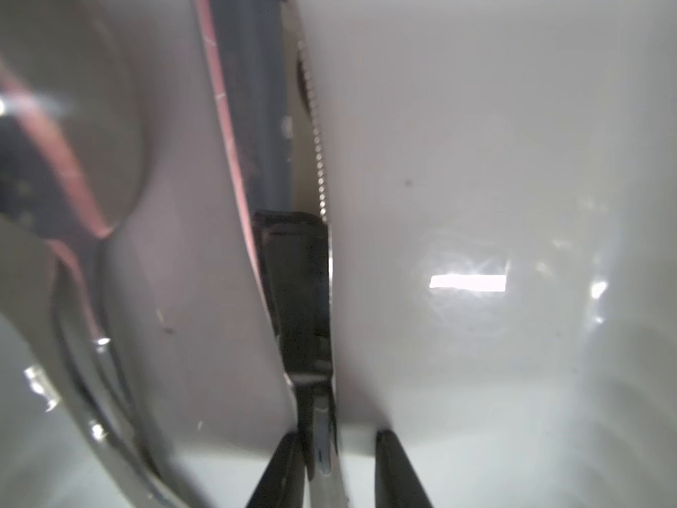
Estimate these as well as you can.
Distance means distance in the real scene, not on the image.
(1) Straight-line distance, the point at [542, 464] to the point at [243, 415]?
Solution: 8.9cm
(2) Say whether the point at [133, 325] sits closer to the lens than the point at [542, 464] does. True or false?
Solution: True
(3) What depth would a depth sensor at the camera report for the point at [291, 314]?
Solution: 7.3cm
